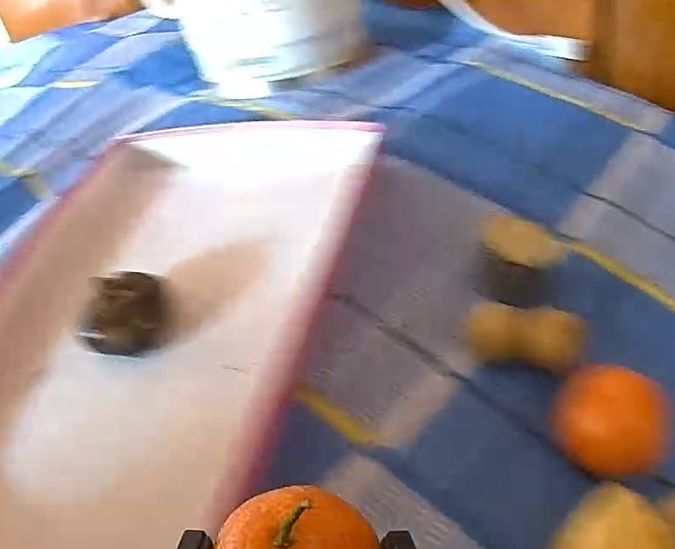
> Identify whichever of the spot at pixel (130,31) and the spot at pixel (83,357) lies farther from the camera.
the spot at pixel (130,31)
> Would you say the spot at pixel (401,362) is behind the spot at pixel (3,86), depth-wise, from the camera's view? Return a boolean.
false
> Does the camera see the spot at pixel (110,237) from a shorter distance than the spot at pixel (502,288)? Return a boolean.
false
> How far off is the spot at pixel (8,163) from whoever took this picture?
approx. 0.430 meters
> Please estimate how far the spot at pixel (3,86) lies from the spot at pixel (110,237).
approx. 0.634 meters
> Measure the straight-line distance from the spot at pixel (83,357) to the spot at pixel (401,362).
approx. 0.157 meters
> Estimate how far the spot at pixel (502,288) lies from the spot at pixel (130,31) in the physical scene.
approx. 0.723 meters
